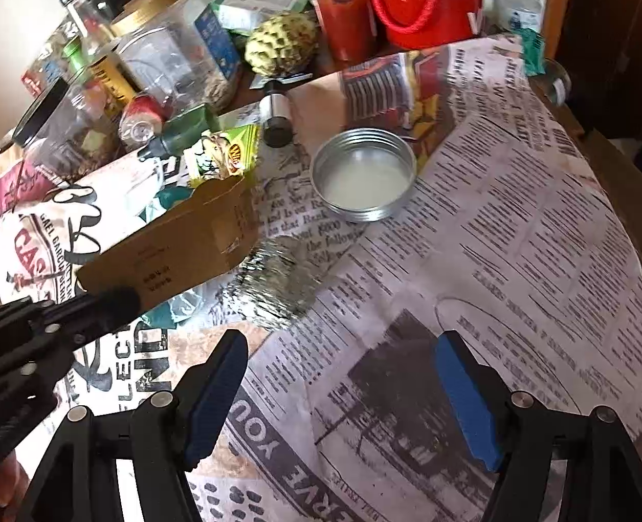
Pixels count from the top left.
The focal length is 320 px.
From where this photo was taken, how far away is the point at (127, 302)?
Options: 21 cm | 13 cm
13 cm
Let me know the depth of the point at (168, 373).
Options: 31 cm | 21 cm | 15 cm | 10 cm
21 cm
Quick one: depth of the point at (191, 381)?
Options: 14 cm | 9 cm | 22 cm
9 cm
please estimate depth for the point at (603, 280)
Options: 31 cm | 66 cm | 15 cm
15 cm
What distance is the point at (455, 238) from the camera at?
Options: 19 cm | 36 cm
19 cm
Find the depth of the point at (350, 264).
Options: 10 cm | 21 cm
21 cm
Tell me the distance from the camera to the point at (515, 146).
Options: 21 cm | 11 cm | 6 cm | 3 cm
21 cm
